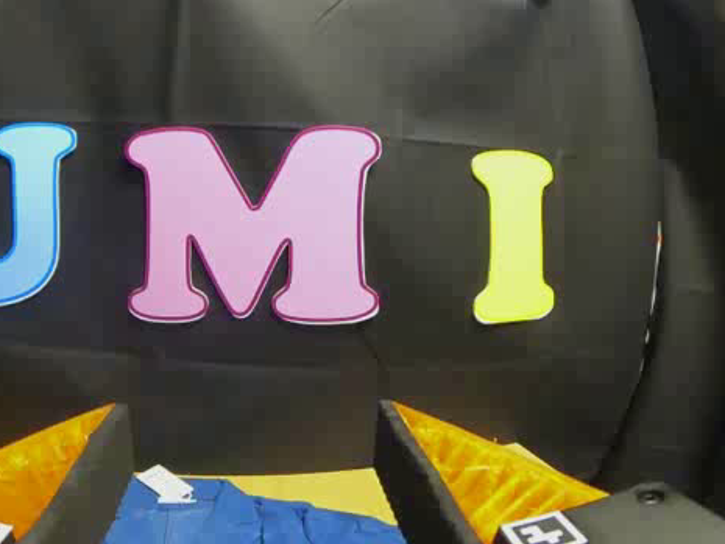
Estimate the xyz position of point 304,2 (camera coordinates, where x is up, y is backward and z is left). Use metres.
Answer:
(0.482, -0.682, 0.072)

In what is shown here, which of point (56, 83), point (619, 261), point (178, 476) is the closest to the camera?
point (56, 83)

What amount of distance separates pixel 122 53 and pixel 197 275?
391 millimetres

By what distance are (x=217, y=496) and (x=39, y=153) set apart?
2.077 feet

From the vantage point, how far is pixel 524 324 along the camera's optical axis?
828 millimetres

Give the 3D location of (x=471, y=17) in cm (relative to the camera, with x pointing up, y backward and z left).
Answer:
(49.6, -77.5, -22.1)

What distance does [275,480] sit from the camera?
29.48 inches

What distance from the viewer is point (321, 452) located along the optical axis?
2.544 ft

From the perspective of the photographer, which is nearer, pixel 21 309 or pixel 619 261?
pixel 21 309

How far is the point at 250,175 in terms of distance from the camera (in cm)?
67.2

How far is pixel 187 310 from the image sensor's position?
2.175ft

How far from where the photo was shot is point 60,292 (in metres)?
0.616

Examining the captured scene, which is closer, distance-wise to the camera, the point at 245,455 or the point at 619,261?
the point at 245,455

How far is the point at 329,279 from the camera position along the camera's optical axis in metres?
0.709

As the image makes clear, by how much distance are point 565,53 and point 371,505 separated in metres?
0.948

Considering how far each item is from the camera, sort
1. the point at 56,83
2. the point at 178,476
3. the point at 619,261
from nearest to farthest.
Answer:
the point at 56,83
the point at 178,476
the point at 619,261

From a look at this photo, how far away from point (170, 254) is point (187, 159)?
0.153 metres

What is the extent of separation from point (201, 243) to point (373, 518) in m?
0.512

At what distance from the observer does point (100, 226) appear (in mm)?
621

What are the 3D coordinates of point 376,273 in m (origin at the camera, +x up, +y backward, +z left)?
(-0.003, -0.738, -0.021)

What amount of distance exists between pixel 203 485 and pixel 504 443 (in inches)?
20.99

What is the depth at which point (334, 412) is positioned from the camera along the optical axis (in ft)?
2.499
